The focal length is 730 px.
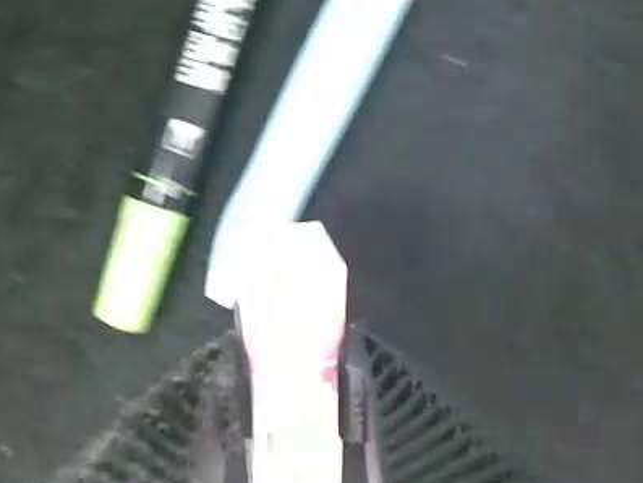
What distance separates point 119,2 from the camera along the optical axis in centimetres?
14.6

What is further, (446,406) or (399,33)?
(399,33)

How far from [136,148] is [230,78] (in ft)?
0.08

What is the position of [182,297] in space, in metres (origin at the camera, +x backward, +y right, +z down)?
(-0.158, -0.030, 0.012)

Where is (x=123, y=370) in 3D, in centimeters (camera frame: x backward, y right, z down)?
(-15.8, -4.3, 2.8)

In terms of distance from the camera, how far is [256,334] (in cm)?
12.1

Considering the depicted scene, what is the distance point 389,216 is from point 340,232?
1.1 centimetres

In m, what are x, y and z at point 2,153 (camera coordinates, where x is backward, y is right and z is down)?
(-0.147, -0.063, -0.017)

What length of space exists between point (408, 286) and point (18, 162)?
3.38 inches

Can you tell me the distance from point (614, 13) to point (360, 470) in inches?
4.62

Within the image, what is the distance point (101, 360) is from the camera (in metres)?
0.16

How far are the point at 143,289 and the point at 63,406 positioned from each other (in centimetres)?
3.2

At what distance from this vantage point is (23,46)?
5.70 inches

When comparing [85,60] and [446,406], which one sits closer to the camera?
[446,406]

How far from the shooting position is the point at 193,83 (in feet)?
0.48

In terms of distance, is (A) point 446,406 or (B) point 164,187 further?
(B) point 164,187

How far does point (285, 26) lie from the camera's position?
152mm

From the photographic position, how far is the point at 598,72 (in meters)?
0.16

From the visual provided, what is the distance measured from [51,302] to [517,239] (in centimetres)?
10.3

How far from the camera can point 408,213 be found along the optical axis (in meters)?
0.16

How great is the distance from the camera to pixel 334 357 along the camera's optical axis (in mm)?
123
